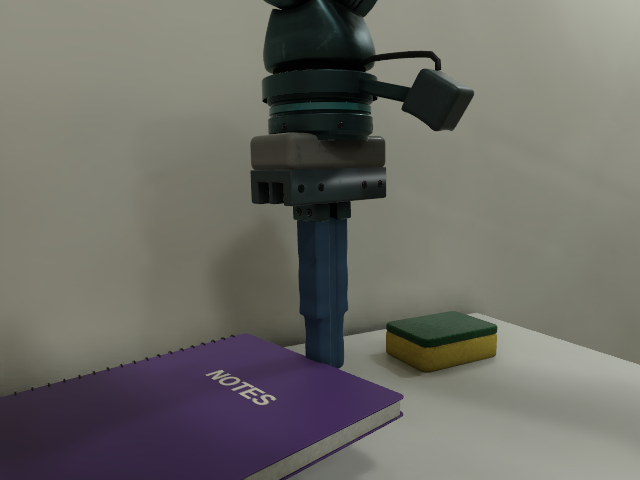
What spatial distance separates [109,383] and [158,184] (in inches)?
8.66

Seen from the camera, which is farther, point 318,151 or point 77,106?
point 77,106

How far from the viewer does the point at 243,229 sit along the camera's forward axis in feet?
1.638

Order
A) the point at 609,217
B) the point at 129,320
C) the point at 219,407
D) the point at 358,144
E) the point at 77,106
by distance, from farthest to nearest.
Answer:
the point at 609,217
the point at 129,320
the point at 77,106
the point at 358,144
the point at 219,407

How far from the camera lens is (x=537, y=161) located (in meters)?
0.693

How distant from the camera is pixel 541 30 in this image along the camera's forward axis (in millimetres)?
668

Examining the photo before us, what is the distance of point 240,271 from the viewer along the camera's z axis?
0.503m

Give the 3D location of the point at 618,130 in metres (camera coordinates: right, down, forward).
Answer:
(0.466, -0.171, 0.773)

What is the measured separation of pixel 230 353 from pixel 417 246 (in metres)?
0.338

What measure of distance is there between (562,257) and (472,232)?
19.2cm

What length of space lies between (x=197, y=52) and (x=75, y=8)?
0.103 m

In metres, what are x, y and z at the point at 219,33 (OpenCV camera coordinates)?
(-0.095, -0.194, 0.466)

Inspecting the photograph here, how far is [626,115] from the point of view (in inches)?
30.64

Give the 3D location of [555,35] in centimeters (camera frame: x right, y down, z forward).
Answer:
(32.4, -28.2, 68.2)

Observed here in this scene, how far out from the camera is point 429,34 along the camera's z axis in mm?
581

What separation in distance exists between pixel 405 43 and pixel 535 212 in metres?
0.311

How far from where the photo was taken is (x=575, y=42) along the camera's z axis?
703 mm

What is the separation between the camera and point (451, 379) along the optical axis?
1.431 feet

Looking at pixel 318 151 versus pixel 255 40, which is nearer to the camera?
pixel 318 151

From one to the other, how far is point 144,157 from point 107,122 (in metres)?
0.042

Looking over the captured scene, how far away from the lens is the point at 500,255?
0.679m

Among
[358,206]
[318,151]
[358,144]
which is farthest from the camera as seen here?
[358,206]

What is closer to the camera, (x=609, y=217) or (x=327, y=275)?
(x=327, y=275)
